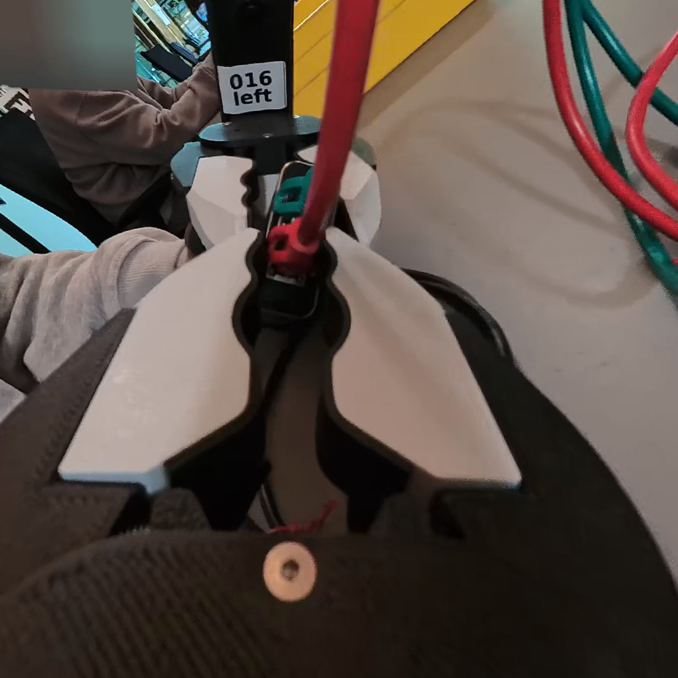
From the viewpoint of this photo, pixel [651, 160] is 17.5 cm away.
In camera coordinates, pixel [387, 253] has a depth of 27.9 cm.
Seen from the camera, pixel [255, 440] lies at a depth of 8.0 cm.
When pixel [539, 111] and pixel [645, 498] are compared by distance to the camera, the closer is pixel [645, 498].
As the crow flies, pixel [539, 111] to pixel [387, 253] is 12.9 cm.
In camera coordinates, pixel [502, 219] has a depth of 24.0 cm.
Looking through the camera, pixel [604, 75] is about 25.5 cm away.
